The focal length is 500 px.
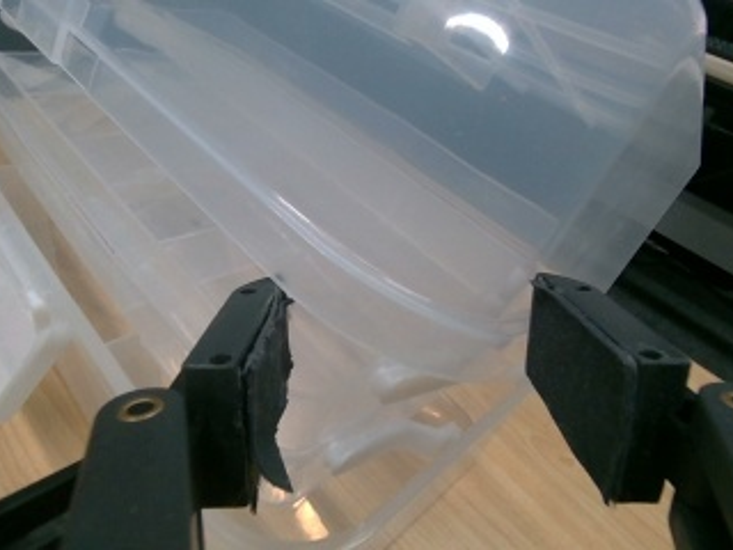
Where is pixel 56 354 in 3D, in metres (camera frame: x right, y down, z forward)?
(-0.116, 0.030, 0.186)

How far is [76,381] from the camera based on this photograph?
10.10 inches

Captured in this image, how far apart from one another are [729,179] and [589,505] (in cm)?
163.2

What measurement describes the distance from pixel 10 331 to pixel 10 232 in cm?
3.9

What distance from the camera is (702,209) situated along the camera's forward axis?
1422 millimetres

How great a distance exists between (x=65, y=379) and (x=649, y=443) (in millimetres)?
278

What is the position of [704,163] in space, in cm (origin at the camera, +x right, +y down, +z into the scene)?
(105.5, -34.8, 154.1)

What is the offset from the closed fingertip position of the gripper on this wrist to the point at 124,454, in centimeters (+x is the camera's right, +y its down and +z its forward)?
(-3.7, 1.5, -5.4)

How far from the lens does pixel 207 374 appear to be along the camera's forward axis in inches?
2.74

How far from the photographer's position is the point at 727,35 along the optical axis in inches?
49.11

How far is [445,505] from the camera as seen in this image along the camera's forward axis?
0.847 feet

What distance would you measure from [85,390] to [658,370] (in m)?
0.263

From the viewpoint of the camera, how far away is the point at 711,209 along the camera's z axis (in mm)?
1415

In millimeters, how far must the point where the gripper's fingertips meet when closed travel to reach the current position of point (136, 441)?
65

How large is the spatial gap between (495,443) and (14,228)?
0.869ft

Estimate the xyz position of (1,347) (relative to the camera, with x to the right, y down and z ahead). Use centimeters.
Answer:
(-14.7, 2.9, 19.9)

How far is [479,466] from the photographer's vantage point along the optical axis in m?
0.280

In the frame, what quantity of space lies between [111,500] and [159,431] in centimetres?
1.1

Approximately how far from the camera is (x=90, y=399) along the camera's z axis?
24.9 cm

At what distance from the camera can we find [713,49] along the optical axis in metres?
1.157
